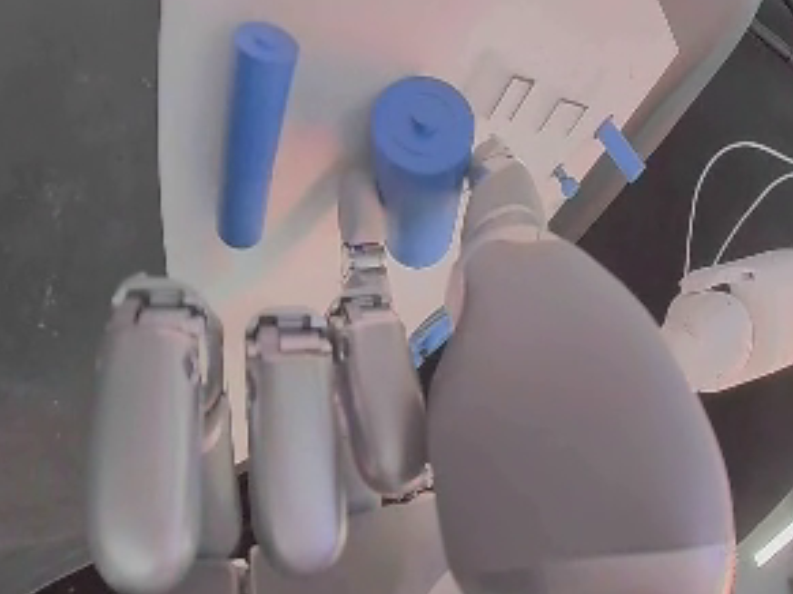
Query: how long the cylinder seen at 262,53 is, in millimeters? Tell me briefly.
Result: Roughly 49 millimeters.
